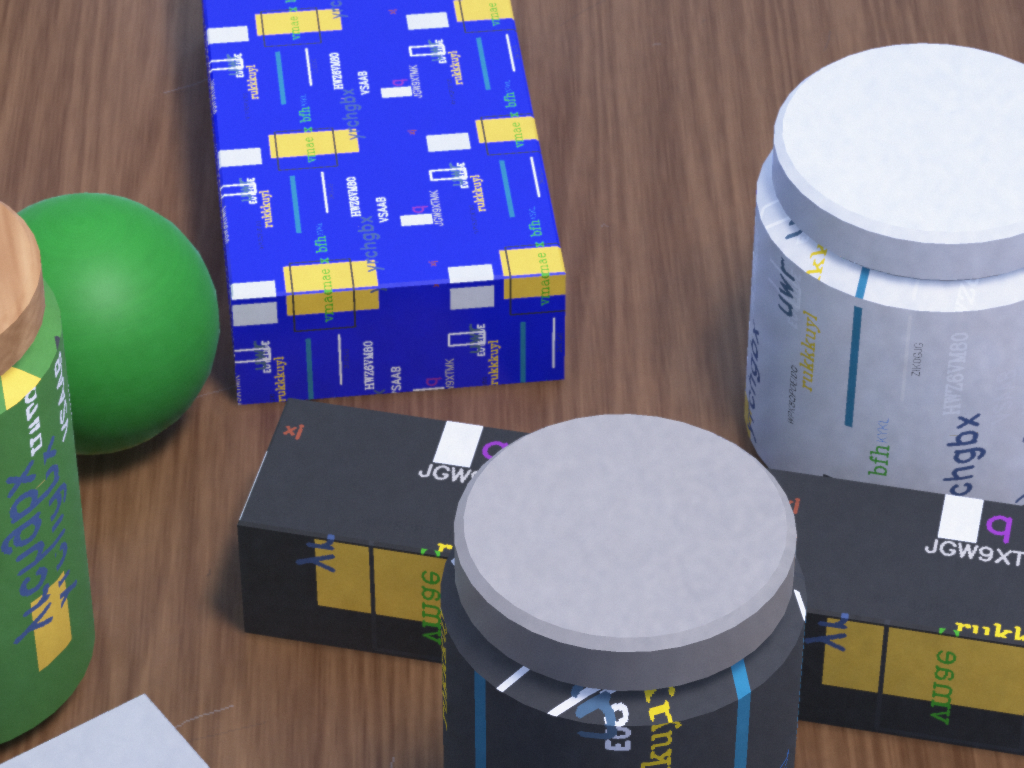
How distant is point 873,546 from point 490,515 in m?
0.147

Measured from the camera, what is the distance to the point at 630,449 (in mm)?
747

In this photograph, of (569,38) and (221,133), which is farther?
(569,38)

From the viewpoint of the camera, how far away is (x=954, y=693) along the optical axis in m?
0.840

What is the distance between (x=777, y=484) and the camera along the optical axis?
0.741 meters

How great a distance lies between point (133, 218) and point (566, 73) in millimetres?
195

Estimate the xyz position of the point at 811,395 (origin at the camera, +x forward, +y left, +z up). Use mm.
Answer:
(886, -74, -3)

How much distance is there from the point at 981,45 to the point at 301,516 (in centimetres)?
30.9

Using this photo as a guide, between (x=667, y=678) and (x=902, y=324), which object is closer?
(x=667, y=678)

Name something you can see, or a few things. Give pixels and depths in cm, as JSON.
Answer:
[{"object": "box", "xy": [381, 198], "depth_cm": 94.8}, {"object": "jar", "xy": [622, 604], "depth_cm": 71.3}]

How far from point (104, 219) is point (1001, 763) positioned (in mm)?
258

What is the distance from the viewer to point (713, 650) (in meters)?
0.712

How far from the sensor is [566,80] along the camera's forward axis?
1.050m

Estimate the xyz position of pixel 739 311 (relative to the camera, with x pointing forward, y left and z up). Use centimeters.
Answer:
(97.2, -6.2, 2.0)

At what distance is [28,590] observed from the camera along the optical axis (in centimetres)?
82.2

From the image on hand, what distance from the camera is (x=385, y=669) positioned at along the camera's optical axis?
87.1 cm

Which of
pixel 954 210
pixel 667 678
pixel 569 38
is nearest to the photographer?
pixel 667 678

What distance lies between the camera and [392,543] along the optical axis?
2.788 feet
